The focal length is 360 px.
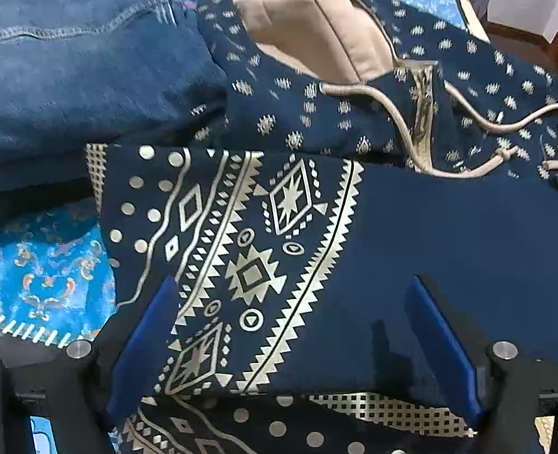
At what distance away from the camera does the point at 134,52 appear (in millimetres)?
204

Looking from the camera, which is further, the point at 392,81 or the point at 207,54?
the point at 392,81

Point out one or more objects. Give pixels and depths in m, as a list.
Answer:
- patchwork bedspread (41, 268): 0.233 m
- navy hoodie (407, 240): 0.199 m

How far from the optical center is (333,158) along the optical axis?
0.207m

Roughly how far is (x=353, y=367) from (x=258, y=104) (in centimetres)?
14.7

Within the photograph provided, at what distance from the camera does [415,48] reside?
0.264 meters

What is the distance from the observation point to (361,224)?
0.679ft

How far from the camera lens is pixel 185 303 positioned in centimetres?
19.8

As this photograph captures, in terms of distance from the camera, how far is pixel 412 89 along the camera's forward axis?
0.689 feet

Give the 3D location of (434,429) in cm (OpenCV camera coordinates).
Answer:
(6.8, 9.4, 13.2)

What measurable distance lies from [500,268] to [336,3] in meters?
0.217

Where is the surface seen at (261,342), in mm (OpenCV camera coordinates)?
(-9, 55, 165)

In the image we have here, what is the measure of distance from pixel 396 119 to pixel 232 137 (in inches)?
4.05

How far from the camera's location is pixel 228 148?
7.68 inches

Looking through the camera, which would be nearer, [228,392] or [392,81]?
[228,392]

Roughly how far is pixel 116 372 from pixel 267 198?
15.1cm

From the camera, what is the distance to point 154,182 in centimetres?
19.4
